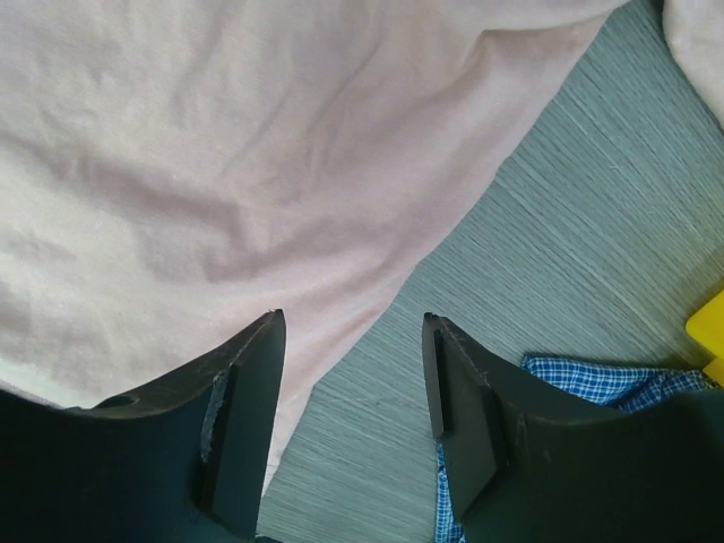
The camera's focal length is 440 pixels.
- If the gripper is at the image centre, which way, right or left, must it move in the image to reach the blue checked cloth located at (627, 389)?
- Right
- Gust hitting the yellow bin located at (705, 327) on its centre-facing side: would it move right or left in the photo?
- Right
